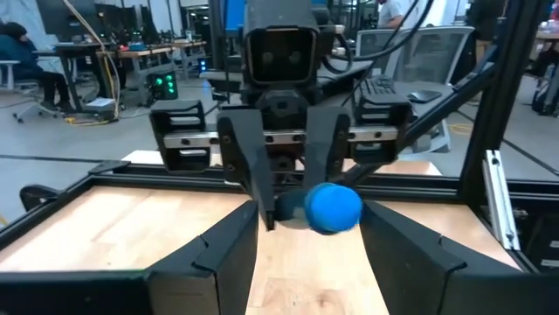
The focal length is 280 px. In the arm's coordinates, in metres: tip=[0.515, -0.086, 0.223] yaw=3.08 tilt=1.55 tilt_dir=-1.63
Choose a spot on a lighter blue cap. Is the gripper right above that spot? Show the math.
Lighter blue cap: pixel (332, 207)
Going straight down, the gripper lands at: (307, 210)
Offset right in the image: about 0.007 m
Offset up in the image: about -0.010 m
Image right, in the arm's axes = (cos(yaw), sin(yaw)) = (cos(3.08), sin(3.08)) = (-0.998, 0.062)
Image up, in the arm's axes = (-sin(yaw), cos(yaw)) = (-0.062, -0.998)
Move = offset right * image right + offset up * image up = 0.007 * (-0.998, 0.062) + (-0.010) * (-0.062, -0.998) = (-0.006, 0.010) m
Goal = tip + move = (0.515, -0.086) + (-0.006, 0.010) = (0.509, -0.076) m
Distance to move = sqrt((-0.006)^2 + 0.010^2) = 0.012 m
Lined up (within 0.02 m)? 0.012 < 0.02, so yes
